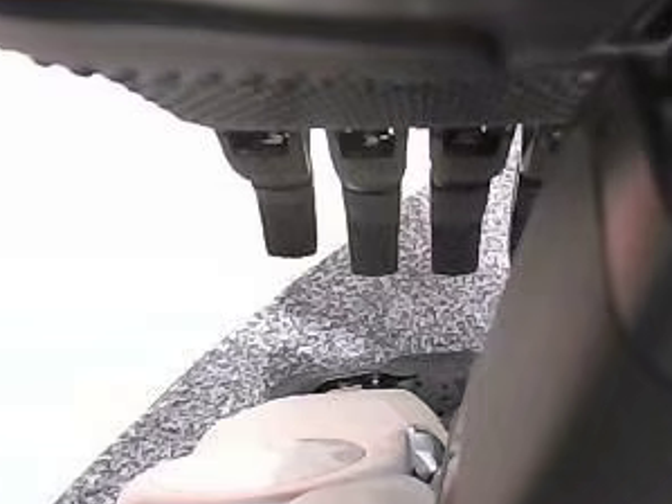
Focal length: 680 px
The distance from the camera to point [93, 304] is 0.533 metres.
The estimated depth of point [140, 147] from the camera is 0.557 metres.
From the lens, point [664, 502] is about 0.068 metres away.
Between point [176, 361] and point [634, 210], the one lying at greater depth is point [176, 361].
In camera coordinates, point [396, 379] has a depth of 0.482 metres.
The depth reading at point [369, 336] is 0.526 metres.
